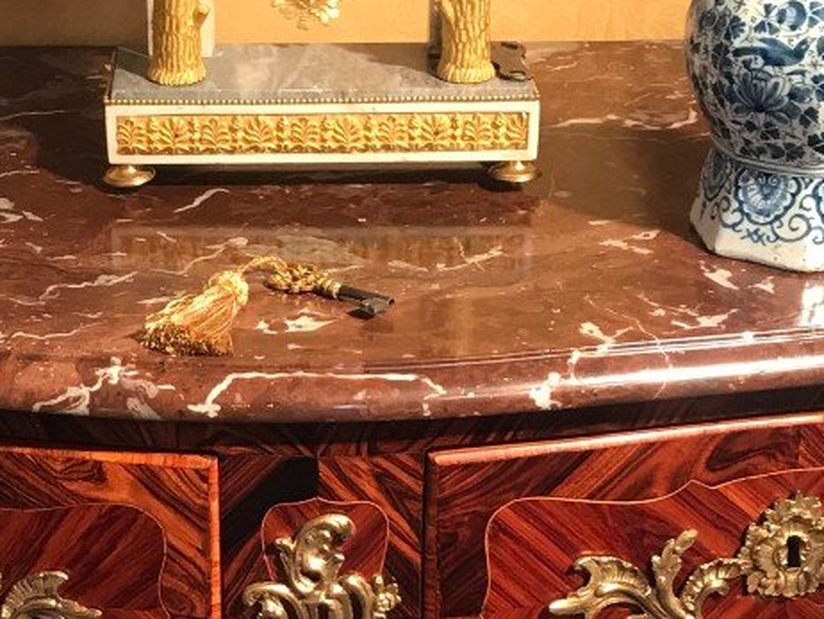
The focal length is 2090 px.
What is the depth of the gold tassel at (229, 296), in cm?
143.4
